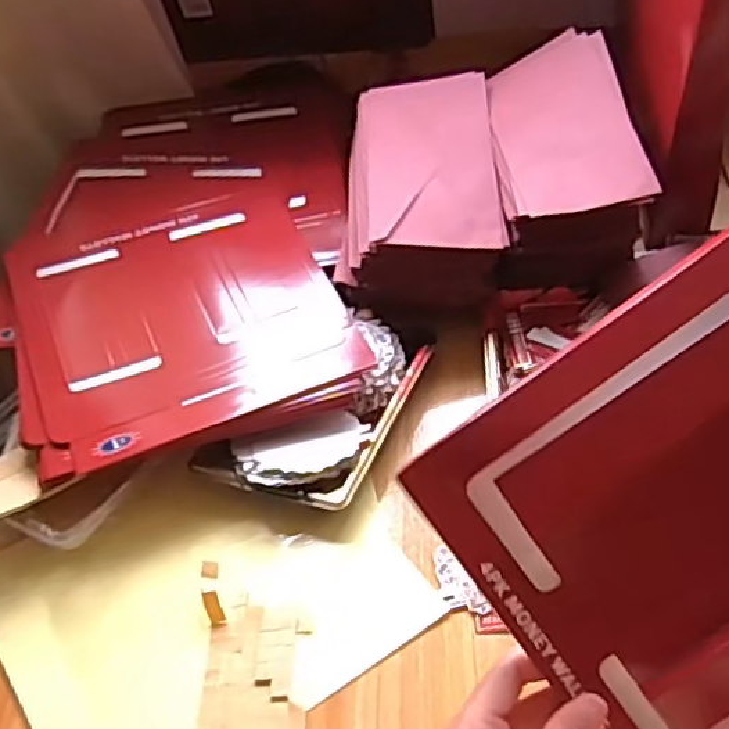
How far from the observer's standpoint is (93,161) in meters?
0.781

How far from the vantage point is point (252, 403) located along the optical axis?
53.7 cm

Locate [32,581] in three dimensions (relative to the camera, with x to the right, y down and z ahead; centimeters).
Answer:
(-20.1, 14.0, 51.1)

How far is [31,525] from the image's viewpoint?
1.643 ft

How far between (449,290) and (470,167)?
89mm

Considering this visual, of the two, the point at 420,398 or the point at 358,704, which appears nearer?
the point at 358,704

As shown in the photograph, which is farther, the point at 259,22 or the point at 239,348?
the point at 259,22

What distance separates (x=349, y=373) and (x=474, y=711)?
0.284m

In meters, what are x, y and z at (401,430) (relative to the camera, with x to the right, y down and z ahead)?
(0.028, 0.048, 0.535)

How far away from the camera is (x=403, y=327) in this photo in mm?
592

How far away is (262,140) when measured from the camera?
0.772m

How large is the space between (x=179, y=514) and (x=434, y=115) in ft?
1.169

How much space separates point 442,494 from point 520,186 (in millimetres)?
320

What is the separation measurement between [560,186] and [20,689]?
1.525 feet

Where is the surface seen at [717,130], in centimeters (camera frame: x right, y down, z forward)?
(24.5, -15.5, 54.9)

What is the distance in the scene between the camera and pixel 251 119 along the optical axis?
803 mm

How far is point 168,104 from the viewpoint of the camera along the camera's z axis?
84.2 centimetres

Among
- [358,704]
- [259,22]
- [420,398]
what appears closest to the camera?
[358,704]

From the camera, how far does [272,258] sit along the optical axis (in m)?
0.639

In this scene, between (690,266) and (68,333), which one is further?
(68,333)

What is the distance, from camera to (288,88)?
0.825 m

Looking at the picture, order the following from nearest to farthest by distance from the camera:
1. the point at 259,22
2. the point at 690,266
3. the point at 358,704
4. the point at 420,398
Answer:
the point at 690,266
the point at 358,704
the point at 420,398
the point at 259,22
